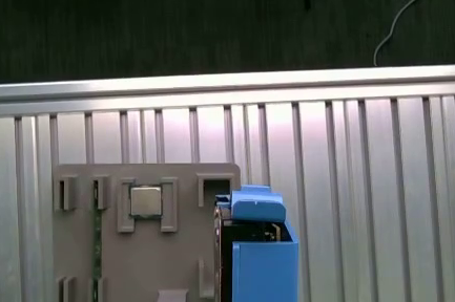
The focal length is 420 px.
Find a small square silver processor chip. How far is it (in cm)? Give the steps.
Position in the image: (145, 196)
Endpoints: (130, 201), (161, 201)
Size in pixels = 161 - 130 = 31 px
Real size ≈ 3.3 cm
Depth = focal length × real size / size in pixels = 420 × 3.3 / 31 = 44.7 cm
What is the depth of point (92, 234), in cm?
45.2
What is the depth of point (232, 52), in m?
1.303
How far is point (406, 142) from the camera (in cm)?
48.8
